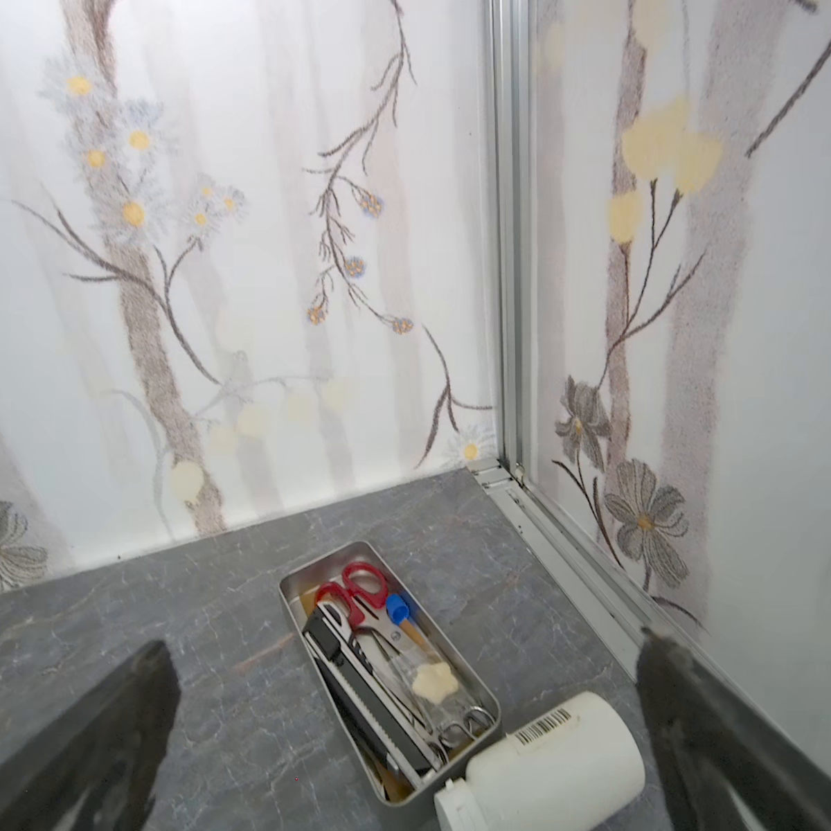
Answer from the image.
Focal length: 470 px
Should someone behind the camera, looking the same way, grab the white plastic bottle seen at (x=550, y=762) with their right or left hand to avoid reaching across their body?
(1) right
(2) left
1
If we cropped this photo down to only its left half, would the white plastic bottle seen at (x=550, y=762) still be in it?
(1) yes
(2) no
2
